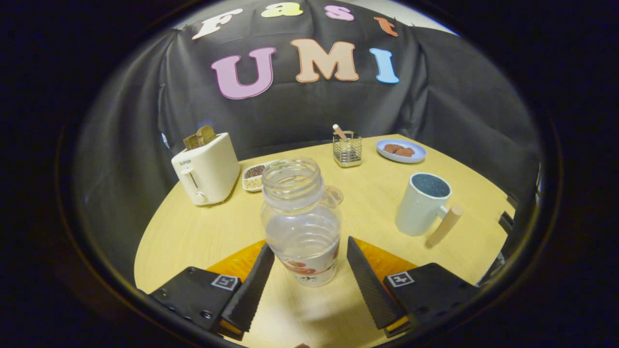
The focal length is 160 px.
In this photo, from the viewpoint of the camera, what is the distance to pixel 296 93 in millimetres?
602

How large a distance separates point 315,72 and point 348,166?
20.90 inches

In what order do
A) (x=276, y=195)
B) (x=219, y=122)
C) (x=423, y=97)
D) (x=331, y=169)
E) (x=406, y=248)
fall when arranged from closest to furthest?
(x=276, y=195)
(x=406, y=248)
(x=331, y=169)
(x=219, y=122)
(x=423, y=97)

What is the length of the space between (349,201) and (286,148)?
0.493 metres

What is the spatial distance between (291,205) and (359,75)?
863mm

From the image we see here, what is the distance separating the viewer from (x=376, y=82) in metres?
0.657

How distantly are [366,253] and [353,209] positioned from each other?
0.215m

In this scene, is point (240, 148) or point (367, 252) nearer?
point (367, 252)

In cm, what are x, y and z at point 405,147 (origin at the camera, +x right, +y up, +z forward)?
(37.2, 15.4, 55.7)

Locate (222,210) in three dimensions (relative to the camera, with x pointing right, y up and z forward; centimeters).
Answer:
(-22.3, -8.6, 33.3)

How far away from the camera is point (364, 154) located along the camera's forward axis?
0.577 m

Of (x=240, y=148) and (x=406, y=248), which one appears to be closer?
(x=406, y=248)

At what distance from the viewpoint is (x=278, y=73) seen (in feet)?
1.729

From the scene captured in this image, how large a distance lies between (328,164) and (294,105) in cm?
36.6

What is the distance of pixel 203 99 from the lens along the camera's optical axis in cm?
48.0

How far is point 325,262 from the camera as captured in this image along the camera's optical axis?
0.379 ft

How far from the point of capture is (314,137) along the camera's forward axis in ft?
2.416

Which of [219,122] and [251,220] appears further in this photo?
[219,122]

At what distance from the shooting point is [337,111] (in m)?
0.701

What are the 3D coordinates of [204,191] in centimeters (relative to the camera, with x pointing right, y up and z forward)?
(-26.0, -3.0, 31.0)

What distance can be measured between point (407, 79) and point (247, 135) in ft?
3.333

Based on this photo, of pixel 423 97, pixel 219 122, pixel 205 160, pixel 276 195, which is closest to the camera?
pixel 276 195

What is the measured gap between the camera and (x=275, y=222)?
96 mm
